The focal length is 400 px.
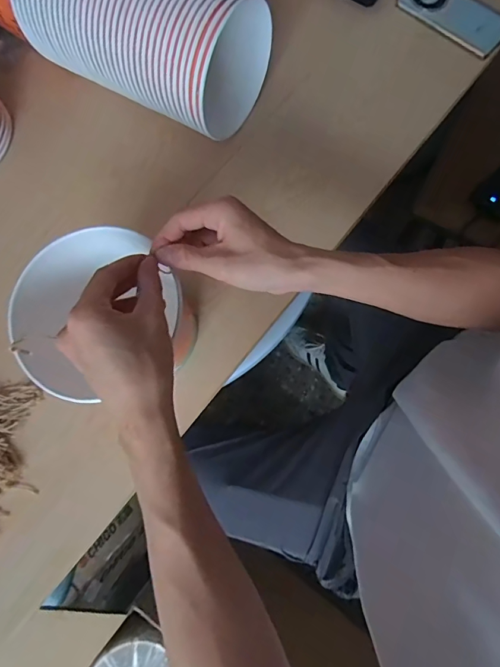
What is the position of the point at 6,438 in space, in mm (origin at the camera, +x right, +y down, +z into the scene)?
(-283, 118, 515)

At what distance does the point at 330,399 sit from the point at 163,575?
34.30 inches

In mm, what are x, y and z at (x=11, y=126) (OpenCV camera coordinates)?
(-339, -302, 580)

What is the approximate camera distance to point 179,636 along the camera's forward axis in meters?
0.284

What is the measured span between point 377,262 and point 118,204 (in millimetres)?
372

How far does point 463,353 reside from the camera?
450mm

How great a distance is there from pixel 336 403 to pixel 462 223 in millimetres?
594

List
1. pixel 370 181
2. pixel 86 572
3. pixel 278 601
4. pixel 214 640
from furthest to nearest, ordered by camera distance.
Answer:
pixel 86 572, pixel 278 601, pixel 370 181, pixel 214 640

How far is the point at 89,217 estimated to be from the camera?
55.0 cm

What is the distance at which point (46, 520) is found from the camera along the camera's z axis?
0.520 m

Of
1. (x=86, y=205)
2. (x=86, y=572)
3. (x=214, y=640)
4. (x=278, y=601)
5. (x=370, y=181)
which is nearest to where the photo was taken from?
(x=214, y=640)

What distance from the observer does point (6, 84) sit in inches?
23.33

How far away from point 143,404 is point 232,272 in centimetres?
12.6

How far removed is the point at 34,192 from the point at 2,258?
0.322 ft

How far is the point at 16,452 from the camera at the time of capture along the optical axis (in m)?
0.510

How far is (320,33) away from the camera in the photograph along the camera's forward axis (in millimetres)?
549

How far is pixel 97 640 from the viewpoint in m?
0.610

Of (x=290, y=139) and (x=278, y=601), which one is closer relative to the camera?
(x=290, y=139)

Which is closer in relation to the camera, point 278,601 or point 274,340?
point 274,340

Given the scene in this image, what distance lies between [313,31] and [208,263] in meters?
0.461

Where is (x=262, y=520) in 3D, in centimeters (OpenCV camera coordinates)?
(2.2, 25.1, 57.7)

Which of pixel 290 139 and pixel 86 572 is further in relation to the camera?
pixel 86 572

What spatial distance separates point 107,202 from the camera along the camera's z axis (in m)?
0.548
